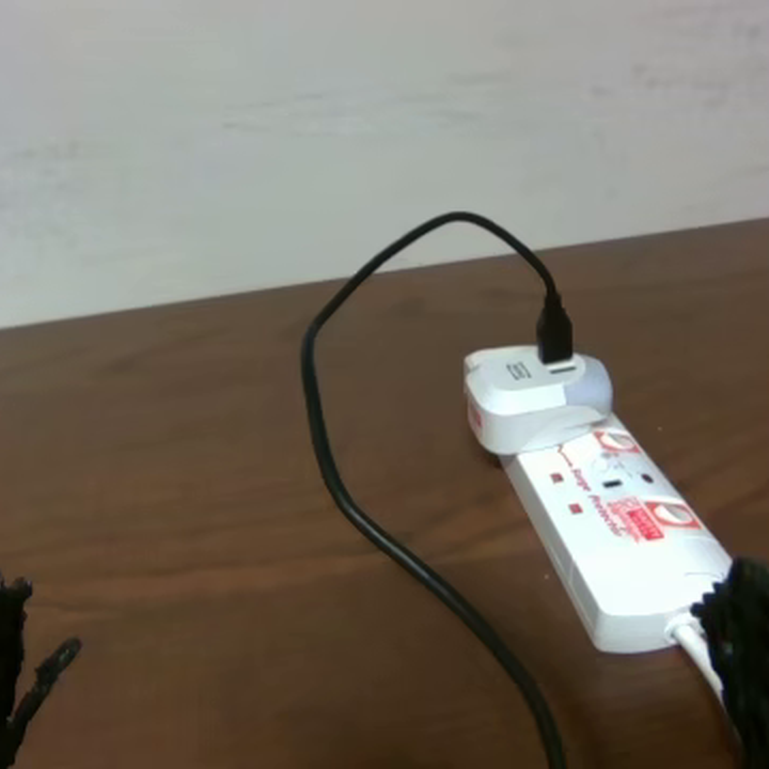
left or right to line up w/ the white adapter @ 539,402? Answer in a sentence. Answer: To bring the tool in line with the white adapter @ 539,402, nudge it right.
How far does the TCP still need to travel forward to reach the level of the white adapter @ 539,402? Use centimetres. Answer in a sentence. Answer: Along the gripper's pointing direction, the white adapter @ 539,402 lies ahead of the fingertips by 23 cm.
